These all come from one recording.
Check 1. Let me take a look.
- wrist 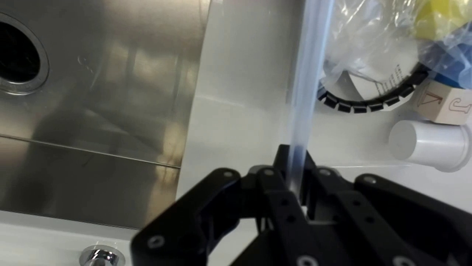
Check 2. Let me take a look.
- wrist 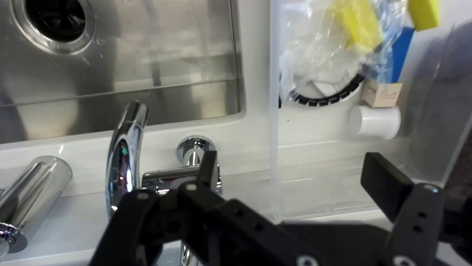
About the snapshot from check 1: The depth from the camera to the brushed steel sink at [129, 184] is forty-three centimetres.
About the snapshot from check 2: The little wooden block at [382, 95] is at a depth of thirty-five centimetres.
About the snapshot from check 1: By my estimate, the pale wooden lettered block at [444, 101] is twenty-four centimetres from the camera.
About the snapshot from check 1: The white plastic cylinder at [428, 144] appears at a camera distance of twenty-four centimetres.
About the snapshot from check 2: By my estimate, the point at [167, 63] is forty-nine centimetres from the camera.
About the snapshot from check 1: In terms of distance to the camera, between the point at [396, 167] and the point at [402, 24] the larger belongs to the point at [396, 167].
